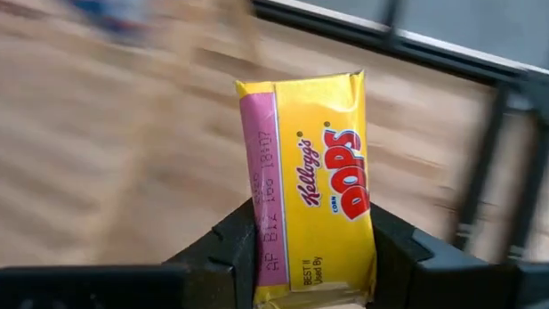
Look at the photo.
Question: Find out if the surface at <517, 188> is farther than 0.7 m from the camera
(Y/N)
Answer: N

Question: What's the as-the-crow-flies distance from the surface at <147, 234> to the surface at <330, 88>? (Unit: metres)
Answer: 0.372 m

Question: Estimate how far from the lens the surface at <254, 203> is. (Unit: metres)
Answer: 0.083 m

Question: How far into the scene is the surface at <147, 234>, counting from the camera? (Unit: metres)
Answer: 0.384 m

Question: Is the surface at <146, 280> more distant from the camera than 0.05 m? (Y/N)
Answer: N

